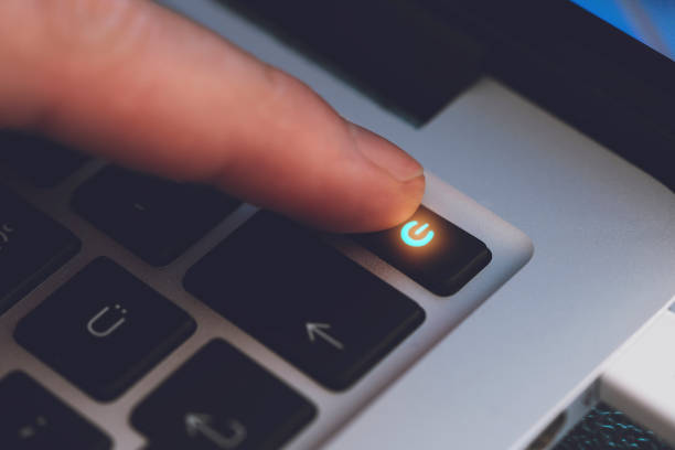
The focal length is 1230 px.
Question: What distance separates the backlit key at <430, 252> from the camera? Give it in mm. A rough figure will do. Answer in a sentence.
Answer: The backlit key at <430, 252> lies at roughly 138 mm from the camera.

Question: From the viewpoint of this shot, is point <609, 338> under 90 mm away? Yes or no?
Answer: no

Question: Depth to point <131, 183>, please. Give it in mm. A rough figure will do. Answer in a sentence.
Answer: Relative to the camera, point <131, 183> sits at a depth of 148 mm.

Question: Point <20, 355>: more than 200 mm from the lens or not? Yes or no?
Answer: no

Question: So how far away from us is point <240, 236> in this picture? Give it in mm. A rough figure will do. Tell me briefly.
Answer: The camera's distance to point <240, 236> comes out to 142 mm.

